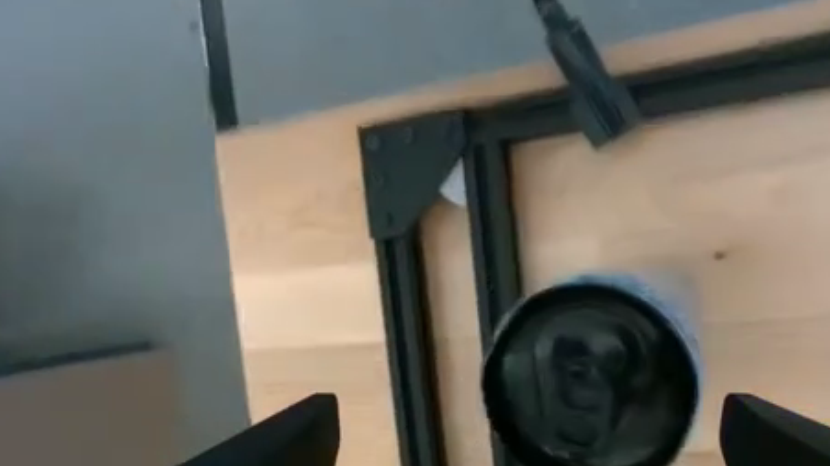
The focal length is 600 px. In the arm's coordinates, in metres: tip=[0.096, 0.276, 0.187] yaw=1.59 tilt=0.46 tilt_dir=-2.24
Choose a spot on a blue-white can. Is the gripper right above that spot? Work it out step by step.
Blue-white can: at (592, 382)
Going straight down, the gripper lands at: (576, 376)
Error right in the image ≈ 0.004 m
Error up in the image ≈ -0.001 m
Image right, in the arm's axes = (cos(yaw), sin(yaw)) = (cos(1.59), sin(1.59)) = (-0.019, 1.000)
Image up, in the arm's axes = (-sin(yaw), cos(yaw)) = (-1.000, -0.019)
Move = error right * image right + error up * image up = 0.004 * (-0.019, 1.000) + (-0.001) * (-1.000, -0.019) = (0.001, 0.004) m
Target = tip + move = (0.096, 0.276) + (0.001, 0.004) = (0.097, 0.280) m
Length of the move = sqrt(0.001^2 + 0.004^2) = 0.004 m
Lined up (within 0.02 m)? 0.004 < 0.02, so yes
